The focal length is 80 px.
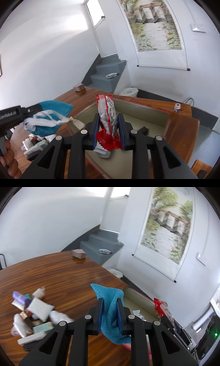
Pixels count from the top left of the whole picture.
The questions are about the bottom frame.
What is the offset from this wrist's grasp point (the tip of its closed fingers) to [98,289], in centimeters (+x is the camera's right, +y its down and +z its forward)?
(-1.6, -1.8, 0.4)

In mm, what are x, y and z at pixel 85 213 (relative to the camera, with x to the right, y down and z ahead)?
(-518, -1438, 1404)

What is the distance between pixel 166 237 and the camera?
2.624 ft

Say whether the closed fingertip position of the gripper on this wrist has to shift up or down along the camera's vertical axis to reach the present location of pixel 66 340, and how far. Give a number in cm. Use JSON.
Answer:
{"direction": "down", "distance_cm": 1.8}

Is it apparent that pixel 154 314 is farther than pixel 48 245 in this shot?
No

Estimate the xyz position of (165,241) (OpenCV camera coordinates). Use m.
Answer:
(0.742, -0.482, 0.832)

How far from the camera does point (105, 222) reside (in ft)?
5.588

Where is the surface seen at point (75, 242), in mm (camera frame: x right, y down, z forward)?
(-772, -826, 1707)

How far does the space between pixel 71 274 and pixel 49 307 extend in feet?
0.793

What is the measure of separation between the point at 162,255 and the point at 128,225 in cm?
77.5

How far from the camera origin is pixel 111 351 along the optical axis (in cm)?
16.6

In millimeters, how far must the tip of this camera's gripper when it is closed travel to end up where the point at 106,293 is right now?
13

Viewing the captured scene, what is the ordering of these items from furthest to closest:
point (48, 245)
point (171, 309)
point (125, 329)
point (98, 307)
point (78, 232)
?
point (78, 232)
point (48, 245)
point (171, 309)
point (98, 307)
point (125, 329)

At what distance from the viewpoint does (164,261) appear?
0.926 meters

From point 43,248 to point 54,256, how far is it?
1.250 metres

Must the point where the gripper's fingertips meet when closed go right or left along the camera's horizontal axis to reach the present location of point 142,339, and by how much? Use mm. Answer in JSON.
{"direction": "right", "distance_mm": 25}

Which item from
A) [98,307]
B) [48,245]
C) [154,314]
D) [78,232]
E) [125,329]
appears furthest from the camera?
[78,232]

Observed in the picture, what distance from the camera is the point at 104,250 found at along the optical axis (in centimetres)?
133.9

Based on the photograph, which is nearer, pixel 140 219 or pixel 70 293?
pixel 70 293

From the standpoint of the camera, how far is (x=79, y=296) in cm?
31.0

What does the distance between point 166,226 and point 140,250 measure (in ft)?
1.902

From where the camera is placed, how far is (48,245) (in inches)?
51.57

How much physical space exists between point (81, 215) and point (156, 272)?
1.825 m

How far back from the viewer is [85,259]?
59.2 centimetres

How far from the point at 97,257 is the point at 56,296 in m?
1.161

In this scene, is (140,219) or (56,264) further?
(140,219)

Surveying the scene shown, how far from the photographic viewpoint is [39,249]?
1202mm
